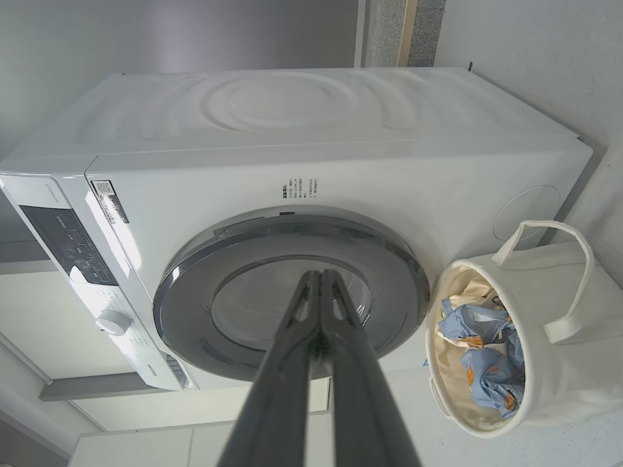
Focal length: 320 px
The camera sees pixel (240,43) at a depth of 111.2 centimetres.
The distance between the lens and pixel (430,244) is 52.6 centimetres.
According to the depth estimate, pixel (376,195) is 44.9 centimetres from the camera.
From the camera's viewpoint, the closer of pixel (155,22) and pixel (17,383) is pixel (155,22).
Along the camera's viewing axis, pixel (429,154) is 42.4 centimetres out.
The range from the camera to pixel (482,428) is 47.5 centimetres.
